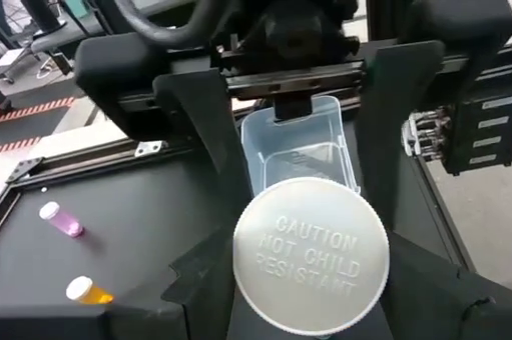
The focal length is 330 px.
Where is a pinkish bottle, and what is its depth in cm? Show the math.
Location: (53, 214)
Opposite edges: (43, 206), (81, 232)
Size in pixels = sqrt((81 - 43)^2 + (232 - 206)^2) = 46 px
Actual size ≈ 6.8 cm
Depth = focal length * actual size / size in pixels = 330 * 6.8 / 46 = 48.8 cm
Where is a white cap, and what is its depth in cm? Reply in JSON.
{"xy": [79, 286], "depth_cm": 37.4}
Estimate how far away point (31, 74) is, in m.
2.987
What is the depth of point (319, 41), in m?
0.147
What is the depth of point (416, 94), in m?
0.148
